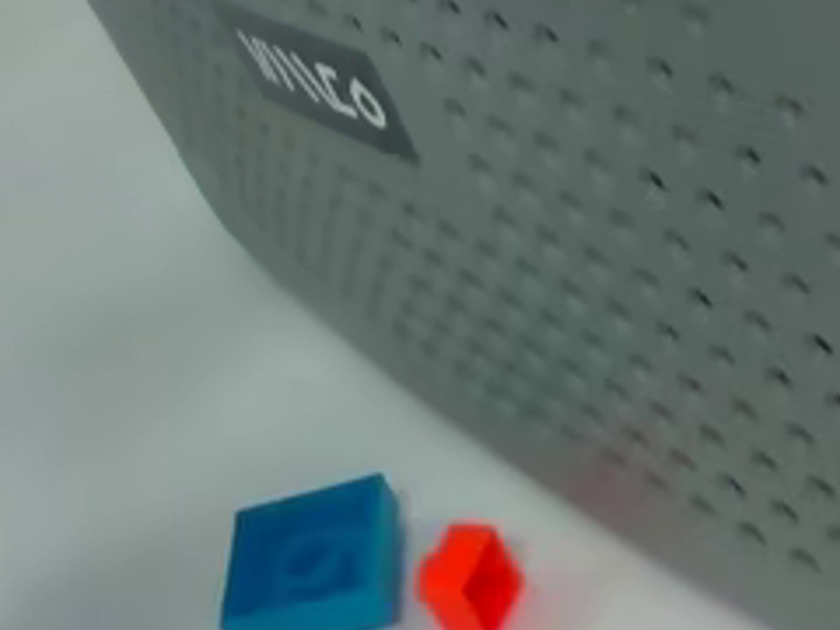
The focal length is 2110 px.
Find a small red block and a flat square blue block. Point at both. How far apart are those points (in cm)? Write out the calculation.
Small red block: pixel (474, 586), depth ~ 37.2 cm
Flat square blue block: pixel (313, 565), depth ~ 39.7 cm
Difference across the image ~ 2.7 cm
Depth difference = 39.7 - 37.2 = 2.5 cm
Straight-line distance = sqrt(difference across the image**2 + depth difference**2) = sqrt(2.7**2 + 2.5**2) = 3.7 cm
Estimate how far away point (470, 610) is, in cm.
37.2
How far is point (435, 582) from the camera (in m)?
0.374
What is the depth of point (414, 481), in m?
0.417
